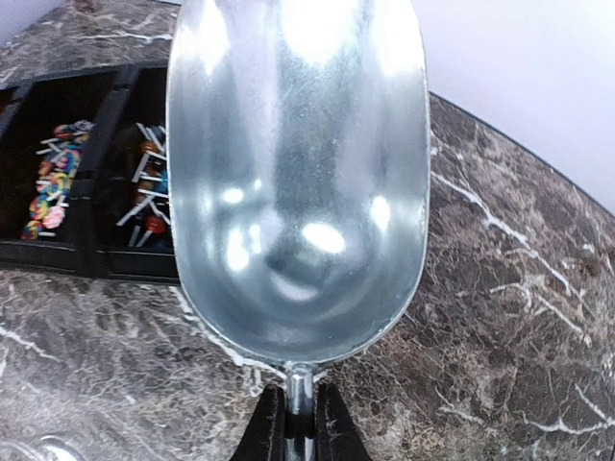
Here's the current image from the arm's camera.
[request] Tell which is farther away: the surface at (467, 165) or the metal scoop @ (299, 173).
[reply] the surface at (467, 165)
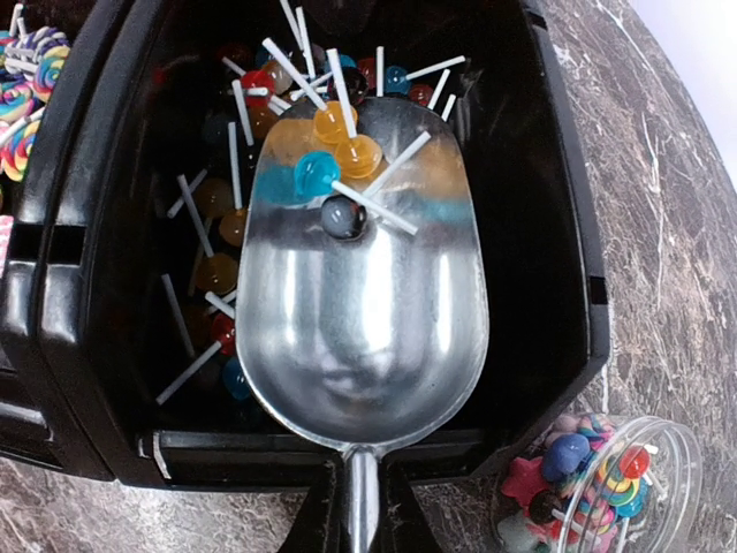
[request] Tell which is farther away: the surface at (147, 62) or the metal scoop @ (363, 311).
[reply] the metal scoop @ (363, 311)
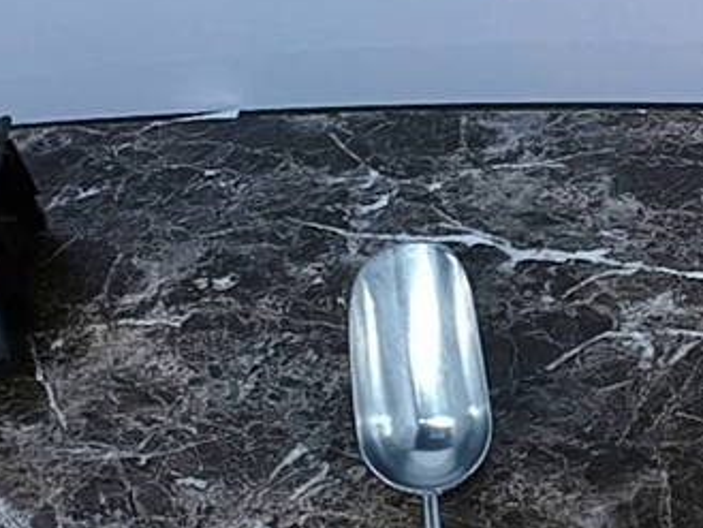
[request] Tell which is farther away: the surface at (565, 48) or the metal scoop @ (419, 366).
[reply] the surface at (565, 48)
